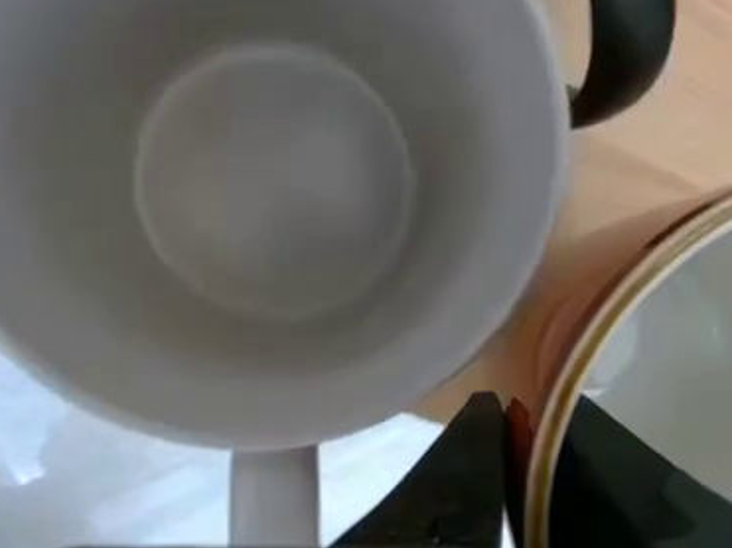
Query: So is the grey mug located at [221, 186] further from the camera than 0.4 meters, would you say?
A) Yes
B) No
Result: B
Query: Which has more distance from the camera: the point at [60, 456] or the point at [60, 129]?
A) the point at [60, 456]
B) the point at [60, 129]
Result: A
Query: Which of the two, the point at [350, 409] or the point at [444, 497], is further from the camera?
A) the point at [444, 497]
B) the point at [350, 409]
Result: B
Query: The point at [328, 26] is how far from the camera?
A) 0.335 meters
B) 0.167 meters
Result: B
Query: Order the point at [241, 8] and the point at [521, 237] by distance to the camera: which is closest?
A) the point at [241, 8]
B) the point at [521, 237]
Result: B
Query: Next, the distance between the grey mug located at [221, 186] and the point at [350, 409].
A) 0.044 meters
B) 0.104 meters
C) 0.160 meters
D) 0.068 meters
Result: B
